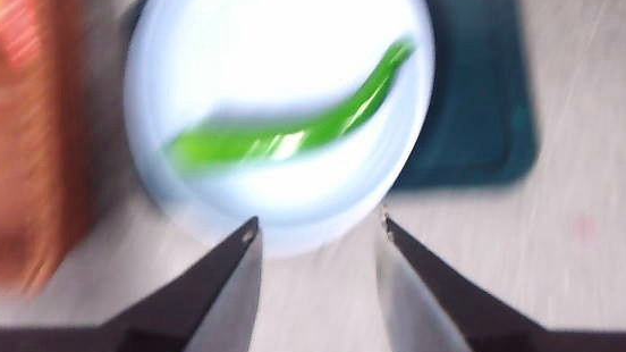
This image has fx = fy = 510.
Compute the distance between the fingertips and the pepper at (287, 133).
It's 16.9 cm.
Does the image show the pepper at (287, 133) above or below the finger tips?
The pepper at (287, 133) appears above the finger tips in the image.
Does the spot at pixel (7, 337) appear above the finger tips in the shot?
No.
